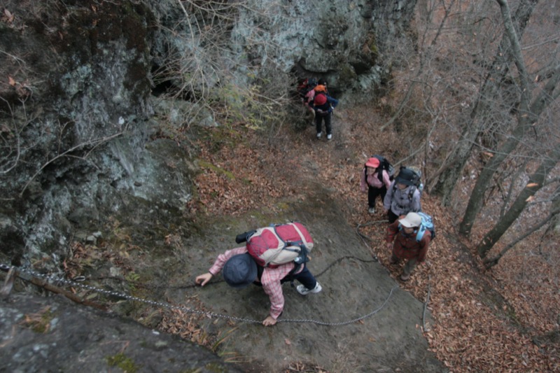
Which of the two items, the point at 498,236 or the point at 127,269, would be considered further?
the point at 498,236

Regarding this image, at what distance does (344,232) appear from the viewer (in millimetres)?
8398

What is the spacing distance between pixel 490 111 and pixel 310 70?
672 cm

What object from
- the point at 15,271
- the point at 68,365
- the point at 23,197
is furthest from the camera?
the point at 23,197

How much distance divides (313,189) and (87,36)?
648cm

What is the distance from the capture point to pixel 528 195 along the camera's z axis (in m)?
8.62

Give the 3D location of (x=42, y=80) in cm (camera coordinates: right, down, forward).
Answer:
(-318, -141, 435)

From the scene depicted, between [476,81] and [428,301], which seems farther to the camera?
[476,81]

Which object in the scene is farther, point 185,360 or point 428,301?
point 428,301

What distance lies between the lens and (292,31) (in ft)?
40.8

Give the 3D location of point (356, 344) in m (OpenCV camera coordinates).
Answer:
(1.28, 2.65, 5.44)

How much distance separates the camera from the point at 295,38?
12.6 meters

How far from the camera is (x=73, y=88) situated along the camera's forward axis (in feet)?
15.7

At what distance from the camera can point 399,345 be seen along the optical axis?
5957mm

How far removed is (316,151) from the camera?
12.5 meters

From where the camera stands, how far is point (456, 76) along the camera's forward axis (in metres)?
12.5

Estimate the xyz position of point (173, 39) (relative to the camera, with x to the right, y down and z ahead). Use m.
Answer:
(-2.69, -3.73, 8.23)

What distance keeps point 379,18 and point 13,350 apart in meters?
17.9

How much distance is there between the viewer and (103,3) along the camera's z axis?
530 cm

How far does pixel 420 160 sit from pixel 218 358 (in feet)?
45.4

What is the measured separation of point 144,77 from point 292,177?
4.95 m

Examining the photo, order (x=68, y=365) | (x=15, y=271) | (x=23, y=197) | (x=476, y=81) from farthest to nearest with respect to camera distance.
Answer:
(x=476, y=81), (x=23, y=197), (x=15, y=271), (x=68, y=365)

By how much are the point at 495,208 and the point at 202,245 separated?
56.2 feet
